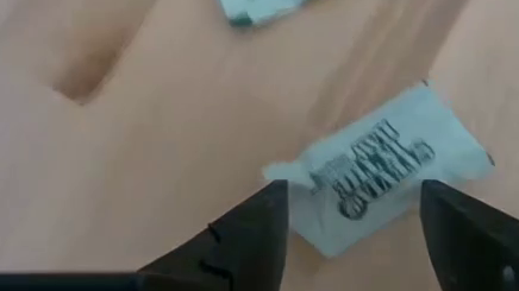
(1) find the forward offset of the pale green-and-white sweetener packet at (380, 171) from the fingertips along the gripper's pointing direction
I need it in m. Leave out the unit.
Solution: 0.013
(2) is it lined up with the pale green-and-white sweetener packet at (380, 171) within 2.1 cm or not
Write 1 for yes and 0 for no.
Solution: 1
